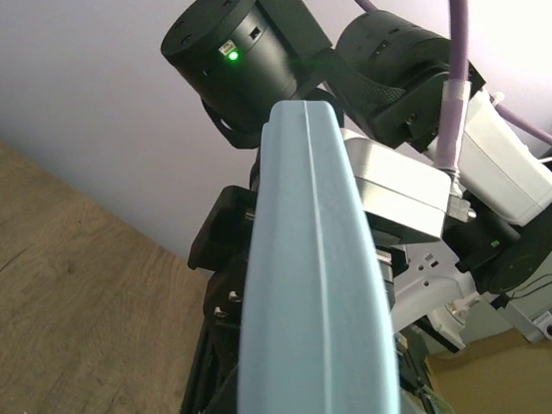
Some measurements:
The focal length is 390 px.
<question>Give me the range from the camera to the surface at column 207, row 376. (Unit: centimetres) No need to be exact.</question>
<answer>~52 cm</answer>
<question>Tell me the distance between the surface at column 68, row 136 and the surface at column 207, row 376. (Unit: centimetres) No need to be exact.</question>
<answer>~45 cm</answer>
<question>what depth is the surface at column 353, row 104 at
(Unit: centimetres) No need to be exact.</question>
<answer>~22 cm</answer>
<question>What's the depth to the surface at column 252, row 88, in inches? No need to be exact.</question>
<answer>~8 in</answer>
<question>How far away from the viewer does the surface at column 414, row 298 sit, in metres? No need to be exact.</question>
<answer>~0.39 m</answer>
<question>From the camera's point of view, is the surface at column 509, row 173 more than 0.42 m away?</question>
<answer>no</answer>
